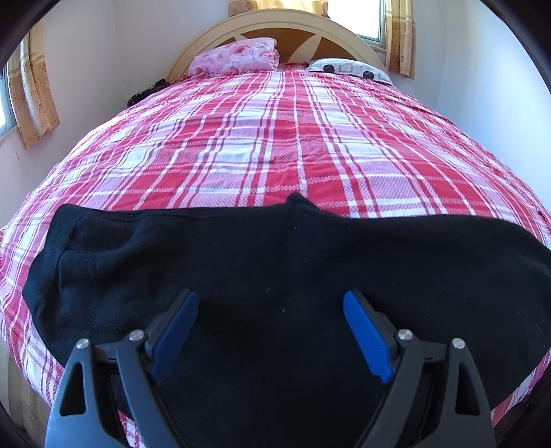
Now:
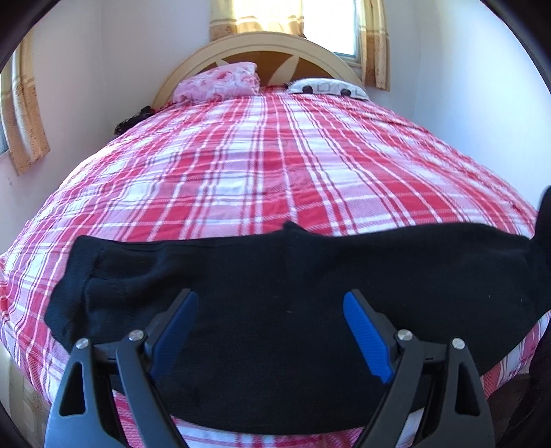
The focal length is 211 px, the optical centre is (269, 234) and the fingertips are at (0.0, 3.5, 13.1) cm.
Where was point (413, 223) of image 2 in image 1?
[444, 211]
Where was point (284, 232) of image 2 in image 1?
[289, 206]
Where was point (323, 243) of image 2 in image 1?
[336, 224]
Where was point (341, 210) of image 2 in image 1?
[361, 188]
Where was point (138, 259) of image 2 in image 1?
[116, 230]
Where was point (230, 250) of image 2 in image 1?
[220, 223]
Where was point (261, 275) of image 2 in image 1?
[253, 259]
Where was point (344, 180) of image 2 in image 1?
[365, 154]
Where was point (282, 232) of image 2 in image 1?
[286, 205]
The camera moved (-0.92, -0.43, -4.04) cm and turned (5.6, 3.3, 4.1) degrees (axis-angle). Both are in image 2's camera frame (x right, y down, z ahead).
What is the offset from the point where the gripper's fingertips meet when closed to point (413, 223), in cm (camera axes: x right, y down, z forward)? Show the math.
In image 1: (444, 211)
Lens distortion: too large to triangulate
Estimated depth: about 18.4 cm
Right of the camera: about 15.1 cm
Down from the camera: about -1.2 cm
From the fingertips = (right, down, depth) - fingertips = (15.1, -1.2, 18.4) - (0.0, 3.5, 13.1) = (15.1, -4.7, 5.3) cm
Would closing now pinch that exact spot? no
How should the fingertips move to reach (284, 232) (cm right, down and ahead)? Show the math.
In image 1: (289, 206)
Lens distortion: small
With the camera's turn undone = (289, 206) rotated by (-5.6, -3.3, -4.1) degrees = (275, 226)
Shift in x = 275 - 284 = -9 px, too small to triangulate
Estimated depth: about 19.0 cm
Right of the camera = (x - centre x) * depth / focal length = (284 - 269) * 19.0 / 211 = 1.4 cm
Down from the camera = (y - centre y) * depth / focal length = (232 - 234) * 19.0 / 211 = -0.2 cm
From the fingertips = (right, down, depth) - fingertips = (1.4, -0.2, 19.0) - (0.0, 3.5, 13.1) = (1.4, -3.7, 5.9) cm
Would closing now pinch that exact spot? no
